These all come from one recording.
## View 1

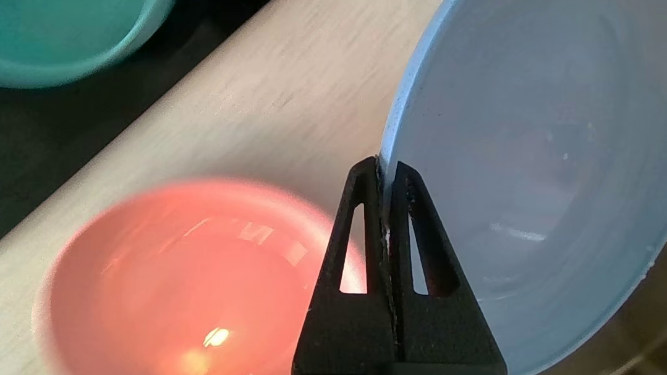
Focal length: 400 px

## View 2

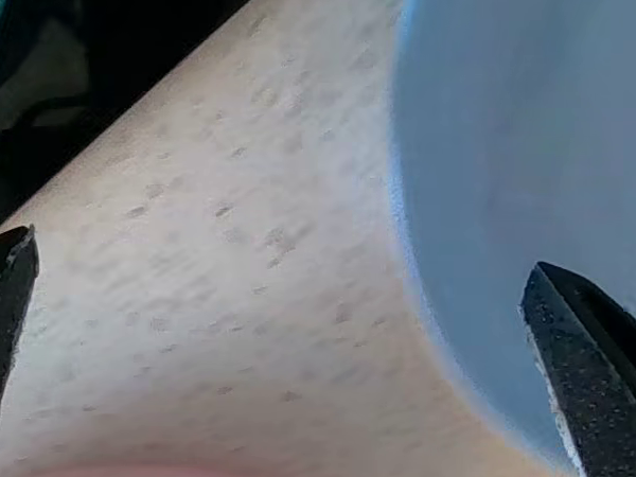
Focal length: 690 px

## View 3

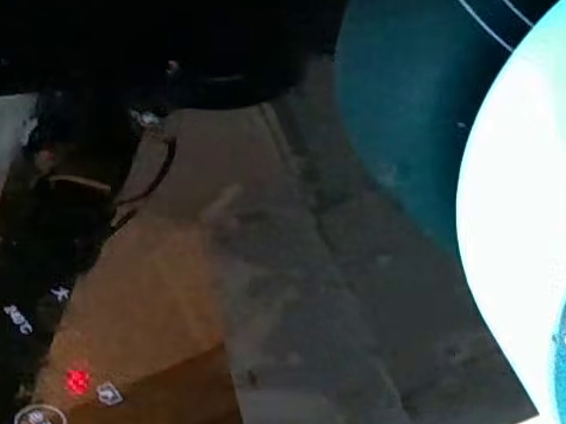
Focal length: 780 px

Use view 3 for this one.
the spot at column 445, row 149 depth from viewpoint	6.8 in
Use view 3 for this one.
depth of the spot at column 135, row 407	7.5 in
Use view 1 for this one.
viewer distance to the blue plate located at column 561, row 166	7.5 in
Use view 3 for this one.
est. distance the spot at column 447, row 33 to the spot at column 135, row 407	4.5 in
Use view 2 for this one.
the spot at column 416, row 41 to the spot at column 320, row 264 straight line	2.1 in
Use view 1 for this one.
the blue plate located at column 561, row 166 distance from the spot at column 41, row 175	11.1 in
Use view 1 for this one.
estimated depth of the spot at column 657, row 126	7.5 in
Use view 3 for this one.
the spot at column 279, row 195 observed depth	6.6 in
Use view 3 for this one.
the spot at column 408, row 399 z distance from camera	8.4 in
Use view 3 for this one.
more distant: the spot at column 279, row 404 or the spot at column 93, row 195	The spot at column 279, row 404
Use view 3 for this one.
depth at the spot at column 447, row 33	6.2 in
